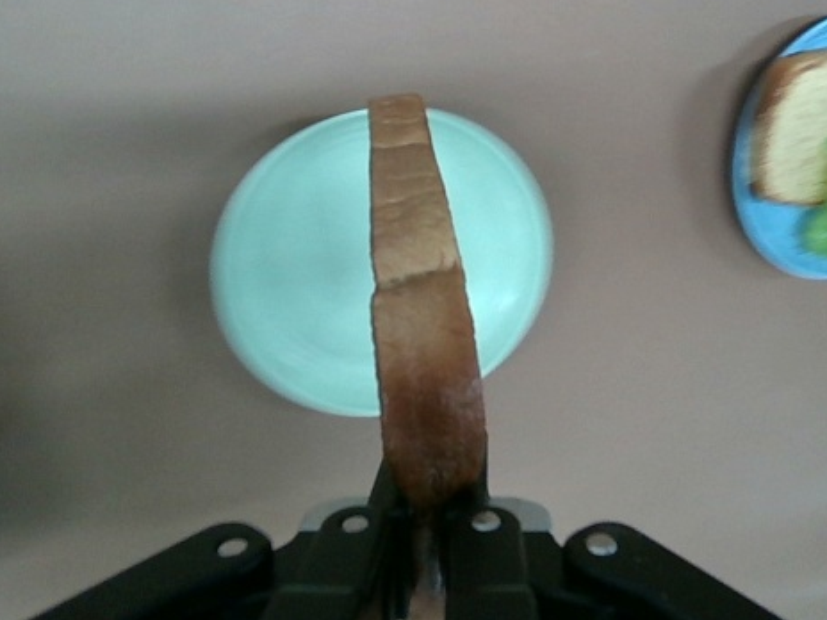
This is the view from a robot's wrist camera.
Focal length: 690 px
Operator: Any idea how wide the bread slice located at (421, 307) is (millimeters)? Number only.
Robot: 17
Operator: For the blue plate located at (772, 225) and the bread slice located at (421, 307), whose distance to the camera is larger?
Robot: blue plate
